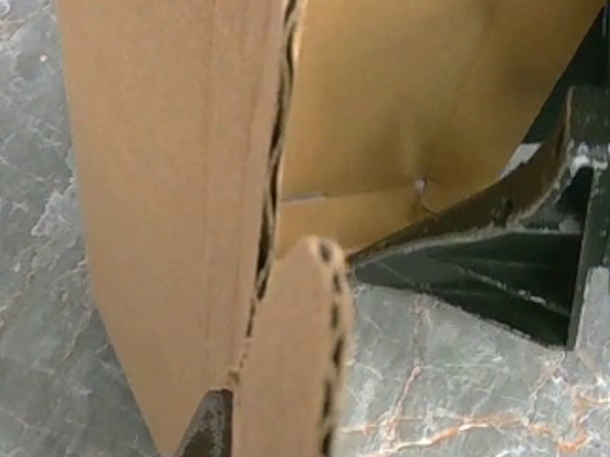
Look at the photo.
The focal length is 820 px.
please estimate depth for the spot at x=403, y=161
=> 32.7 cm
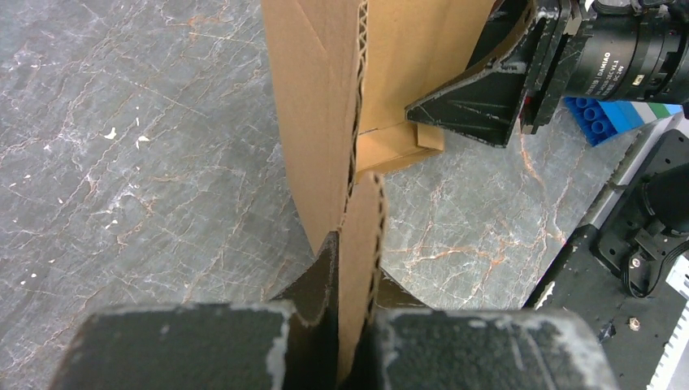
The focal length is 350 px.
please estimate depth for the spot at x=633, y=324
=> 31.2 cm
